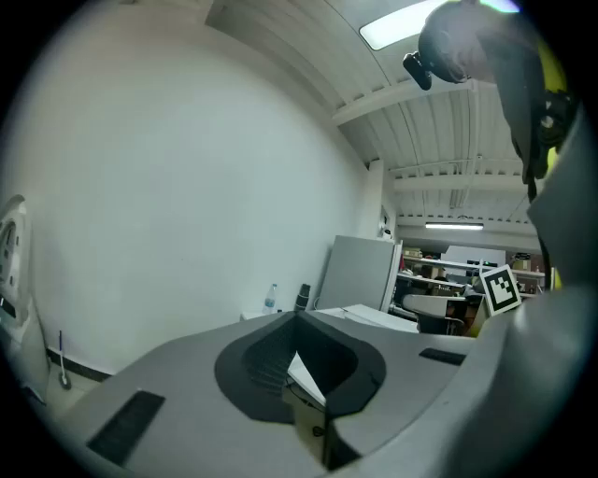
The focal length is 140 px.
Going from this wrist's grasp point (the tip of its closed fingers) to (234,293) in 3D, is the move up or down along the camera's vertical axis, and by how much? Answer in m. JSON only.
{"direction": "down", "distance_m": 0.278}

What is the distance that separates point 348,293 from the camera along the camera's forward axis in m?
1.016

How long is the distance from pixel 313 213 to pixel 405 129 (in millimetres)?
1617

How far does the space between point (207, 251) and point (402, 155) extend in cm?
252.7

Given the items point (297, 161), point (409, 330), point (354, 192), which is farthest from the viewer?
point (354, 192)

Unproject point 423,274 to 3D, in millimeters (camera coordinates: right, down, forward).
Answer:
(3197, 891, 2870)

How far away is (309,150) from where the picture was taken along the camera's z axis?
1.111 meters

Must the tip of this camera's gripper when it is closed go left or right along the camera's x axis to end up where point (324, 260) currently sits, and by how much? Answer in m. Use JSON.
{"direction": "right", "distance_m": 0.237}

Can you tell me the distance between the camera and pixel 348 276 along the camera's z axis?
105.2 cm

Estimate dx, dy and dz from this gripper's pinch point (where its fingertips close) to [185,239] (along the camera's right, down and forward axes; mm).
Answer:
(-584, -53, 492)

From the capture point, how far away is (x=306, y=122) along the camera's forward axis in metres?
1.060

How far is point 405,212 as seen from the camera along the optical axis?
118.96 inches

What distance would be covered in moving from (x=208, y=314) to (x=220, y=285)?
192 millimetres

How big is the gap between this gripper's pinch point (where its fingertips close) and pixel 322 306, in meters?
1.127

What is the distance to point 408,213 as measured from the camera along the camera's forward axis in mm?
2983

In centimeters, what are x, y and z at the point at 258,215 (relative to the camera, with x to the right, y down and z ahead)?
(-25.7, -15.3, 86.2)

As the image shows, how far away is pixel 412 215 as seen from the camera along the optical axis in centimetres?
298.7

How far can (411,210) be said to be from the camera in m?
2.824

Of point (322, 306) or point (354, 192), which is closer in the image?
point (322, 306)

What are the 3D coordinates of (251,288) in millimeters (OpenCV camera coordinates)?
(-307, 322, 860)

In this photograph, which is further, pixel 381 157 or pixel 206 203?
pixel 381 157

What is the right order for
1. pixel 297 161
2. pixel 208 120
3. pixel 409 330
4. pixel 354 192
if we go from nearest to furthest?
pixel 409 330 → pixel 208 120 → pixel 297 161 → pixel 354 192

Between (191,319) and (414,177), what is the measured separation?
3.227 metres

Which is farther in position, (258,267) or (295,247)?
(295,247)

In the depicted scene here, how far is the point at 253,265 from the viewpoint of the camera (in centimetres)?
86.3

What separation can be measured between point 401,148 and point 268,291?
7.761 feet

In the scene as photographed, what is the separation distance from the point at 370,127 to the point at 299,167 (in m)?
1.284
